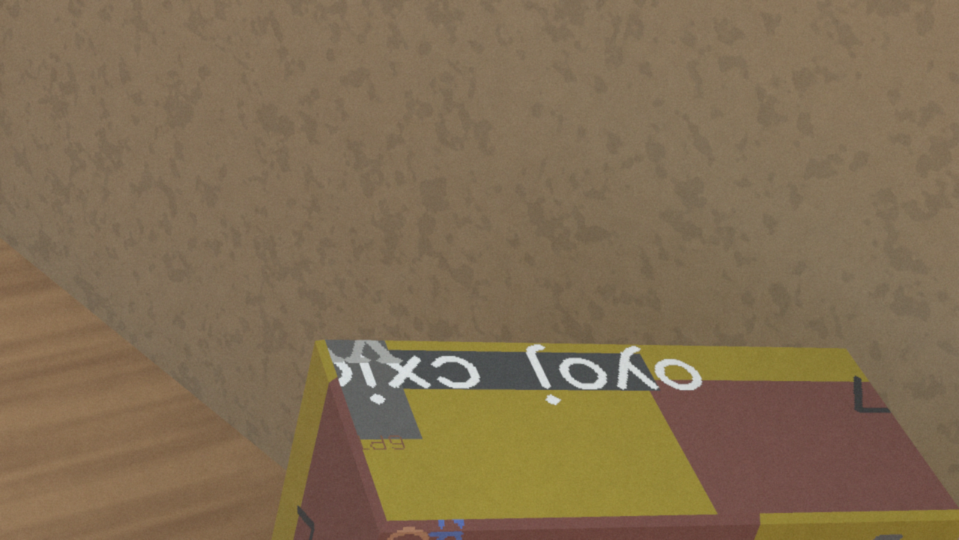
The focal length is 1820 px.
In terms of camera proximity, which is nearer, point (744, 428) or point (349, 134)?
point (744, 428)

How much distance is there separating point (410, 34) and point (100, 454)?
0.097m

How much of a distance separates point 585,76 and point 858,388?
0.064 meters

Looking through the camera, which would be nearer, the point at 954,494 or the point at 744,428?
the point at 744,428

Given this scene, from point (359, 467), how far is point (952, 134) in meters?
0.086

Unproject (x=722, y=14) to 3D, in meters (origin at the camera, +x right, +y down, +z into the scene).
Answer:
(0.031, -0.033, 0.235)

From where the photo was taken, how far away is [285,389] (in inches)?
12.44

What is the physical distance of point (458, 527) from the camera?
0.585 feet

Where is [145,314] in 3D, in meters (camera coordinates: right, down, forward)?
(-0.062, 0.008, 0.337)

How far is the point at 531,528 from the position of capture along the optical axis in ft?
0.594

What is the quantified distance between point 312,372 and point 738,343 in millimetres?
73

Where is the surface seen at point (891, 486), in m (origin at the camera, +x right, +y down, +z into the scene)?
(0.045, 0.024, 0.200)

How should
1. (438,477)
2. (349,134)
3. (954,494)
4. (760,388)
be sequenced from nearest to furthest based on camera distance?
1. (438,477)
2. (760,388)
3. (954,494)
4. (349,134)

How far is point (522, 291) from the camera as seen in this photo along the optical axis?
0.273 meters

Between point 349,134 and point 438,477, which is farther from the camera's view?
point 349,134

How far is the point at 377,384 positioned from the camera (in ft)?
0.636

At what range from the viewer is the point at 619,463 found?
0.629 feet

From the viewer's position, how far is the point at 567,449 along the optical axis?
0.192 metres

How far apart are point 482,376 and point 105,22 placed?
0.488ft

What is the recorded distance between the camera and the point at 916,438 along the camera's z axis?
0.768 feet

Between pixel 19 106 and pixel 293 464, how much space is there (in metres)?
0.162

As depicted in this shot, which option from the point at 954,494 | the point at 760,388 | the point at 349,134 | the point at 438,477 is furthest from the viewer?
the point at 349,134

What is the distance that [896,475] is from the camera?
20.1cm
